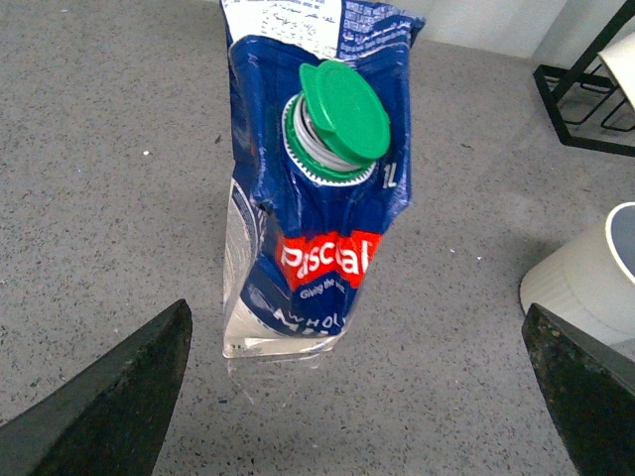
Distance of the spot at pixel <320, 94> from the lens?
approximately 100 millimeters

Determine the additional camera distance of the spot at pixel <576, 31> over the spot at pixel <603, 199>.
approximately 101 millimeters

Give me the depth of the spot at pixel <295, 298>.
approximately 128 millimeters

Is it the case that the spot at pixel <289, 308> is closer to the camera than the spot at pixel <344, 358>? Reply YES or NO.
YES

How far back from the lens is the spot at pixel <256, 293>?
approximately 151 millimeters

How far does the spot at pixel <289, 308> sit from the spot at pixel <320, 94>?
approximately 71 millimeters

